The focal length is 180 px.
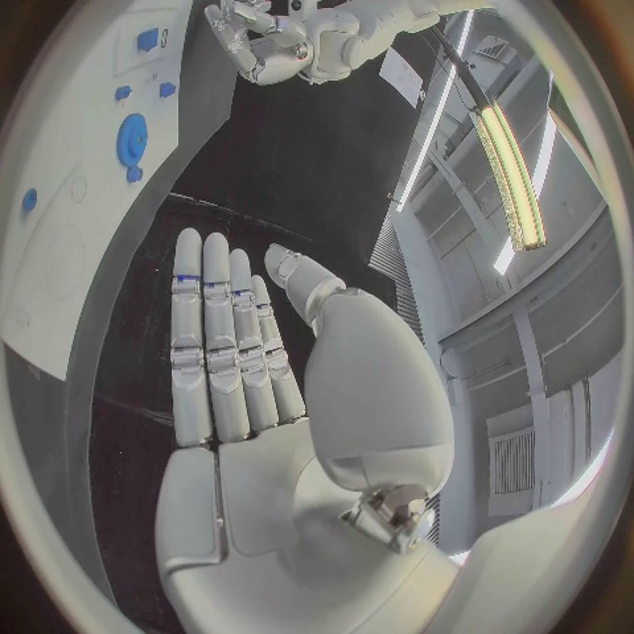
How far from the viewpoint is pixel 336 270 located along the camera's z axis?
3.390ft

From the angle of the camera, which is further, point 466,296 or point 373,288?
point 466,296

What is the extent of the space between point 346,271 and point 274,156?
2.176 ft

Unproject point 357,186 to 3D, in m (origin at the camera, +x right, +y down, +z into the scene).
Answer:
(0.277, -0.609, 0.917)

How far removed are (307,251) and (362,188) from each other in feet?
1.510

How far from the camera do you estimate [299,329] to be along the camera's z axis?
0.829 m

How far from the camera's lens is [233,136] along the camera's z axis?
0.643 m

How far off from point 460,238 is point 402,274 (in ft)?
5.074

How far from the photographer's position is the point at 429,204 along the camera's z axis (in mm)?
2431

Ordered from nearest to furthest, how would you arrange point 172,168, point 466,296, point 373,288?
point 172,168 < point 373,288 < point 466,296

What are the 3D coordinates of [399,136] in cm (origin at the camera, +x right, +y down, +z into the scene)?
(54.0, -86.9, 78.2)

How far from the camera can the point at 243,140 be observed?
2.192 ft

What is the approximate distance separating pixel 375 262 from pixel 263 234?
992mm

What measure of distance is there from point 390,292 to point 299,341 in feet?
2.482

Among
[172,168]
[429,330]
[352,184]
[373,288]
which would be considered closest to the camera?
[172,168]

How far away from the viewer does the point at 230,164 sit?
0.720 m

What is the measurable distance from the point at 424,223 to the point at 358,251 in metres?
2.392

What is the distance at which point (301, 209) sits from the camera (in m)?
0.931

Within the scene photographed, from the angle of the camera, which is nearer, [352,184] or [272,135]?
[272,135]

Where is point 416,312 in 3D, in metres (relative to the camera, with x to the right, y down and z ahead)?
(1.009, -0.032, 1.505)

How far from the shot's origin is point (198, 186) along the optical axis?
2.427 feet

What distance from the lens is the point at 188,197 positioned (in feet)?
2.472
